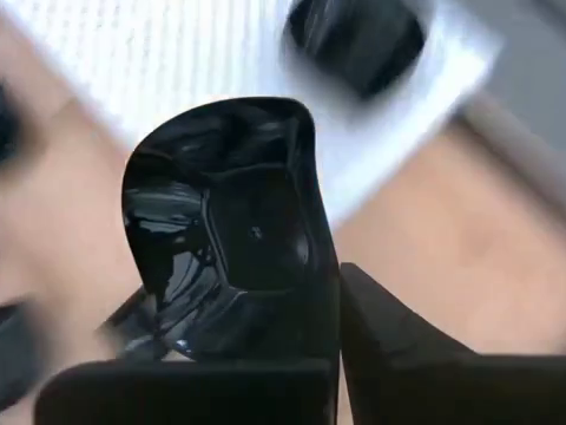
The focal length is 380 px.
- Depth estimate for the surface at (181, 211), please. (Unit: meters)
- 0.133 meters
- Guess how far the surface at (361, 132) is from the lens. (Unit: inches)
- 9.9 inches
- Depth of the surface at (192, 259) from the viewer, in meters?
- 0.133 meters
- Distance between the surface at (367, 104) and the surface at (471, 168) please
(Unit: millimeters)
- 200 millimeters
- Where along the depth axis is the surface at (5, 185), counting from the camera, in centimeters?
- 39.8 centimeters
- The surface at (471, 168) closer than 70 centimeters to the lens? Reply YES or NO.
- YES
